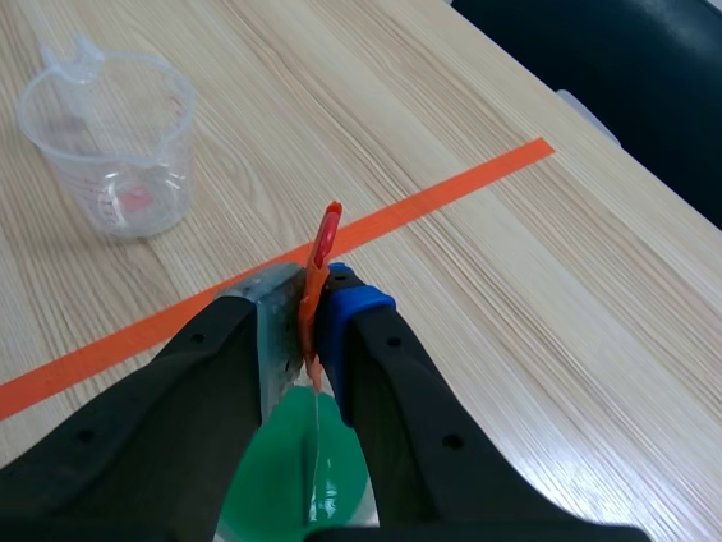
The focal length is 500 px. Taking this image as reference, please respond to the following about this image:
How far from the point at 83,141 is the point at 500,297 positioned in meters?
0.30

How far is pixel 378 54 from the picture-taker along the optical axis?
0.48 metres

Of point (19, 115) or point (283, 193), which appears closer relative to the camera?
point (19, 115)

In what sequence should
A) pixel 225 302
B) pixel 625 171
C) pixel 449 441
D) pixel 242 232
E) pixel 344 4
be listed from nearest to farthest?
pixel 449 441 < pixel 225 302 < pixel 242 232 < pixel 625 171 < pixel 344 4

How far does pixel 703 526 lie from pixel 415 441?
1.014 feet

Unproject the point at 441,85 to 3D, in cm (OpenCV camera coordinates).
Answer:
(7.5, -17.3, 46.5)

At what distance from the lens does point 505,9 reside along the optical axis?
0.57m

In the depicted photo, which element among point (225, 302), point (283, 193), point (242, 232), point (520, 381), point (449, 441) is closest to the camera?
point (449, 441)

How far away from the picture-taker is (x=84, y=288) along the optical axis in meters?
0.31

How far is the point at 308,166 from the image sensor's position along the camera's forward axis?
387 mm

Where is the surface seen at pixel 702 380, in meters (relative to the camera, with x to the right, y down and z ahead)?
(0.228, 0.073, 0.331)

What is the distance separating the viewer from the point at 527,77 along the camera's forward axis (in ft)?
1.61

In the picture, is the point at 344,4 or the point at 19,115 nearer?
the point at 19,115

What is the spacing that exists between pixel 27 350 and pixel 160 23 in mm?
328

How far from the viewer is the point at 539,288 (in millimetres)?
354

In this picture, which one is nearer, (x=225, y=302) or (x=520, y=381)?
(x=225, y=302)

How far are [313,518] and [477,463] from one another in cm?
20.4

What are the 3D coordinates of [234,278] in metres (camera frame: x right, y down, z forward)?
(-0.083, 0.005, 0.326)

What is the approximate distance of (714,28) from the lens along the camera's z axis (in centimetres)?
45.7

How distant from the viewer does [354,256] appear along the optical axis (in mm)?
348

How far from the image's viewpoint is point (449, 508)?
56mm

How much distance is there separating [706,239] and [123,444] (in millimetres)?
462

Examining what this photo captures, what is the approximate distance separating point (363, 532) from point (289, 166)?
35.9cm
